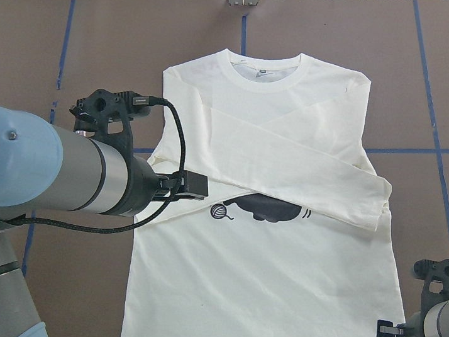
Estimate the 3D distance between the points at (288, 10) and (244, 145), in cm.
37.3
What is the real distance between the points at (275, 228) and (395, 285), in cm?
24.1
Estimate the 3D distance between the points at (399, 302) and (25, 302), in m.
0.614
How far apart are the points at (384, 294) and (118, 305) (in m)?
0.479
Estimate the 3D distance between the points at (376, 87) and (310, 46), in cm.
17.6
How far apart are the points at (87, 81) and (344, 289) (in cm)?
68.6
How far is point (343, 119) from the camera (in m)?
0.922
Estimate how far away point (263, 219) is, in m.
0.840
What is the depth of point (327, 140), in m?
0.893
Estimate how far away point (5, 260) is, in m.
0.398
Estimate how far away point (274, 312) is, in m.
0.783
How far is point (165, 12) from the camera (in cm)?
102.5
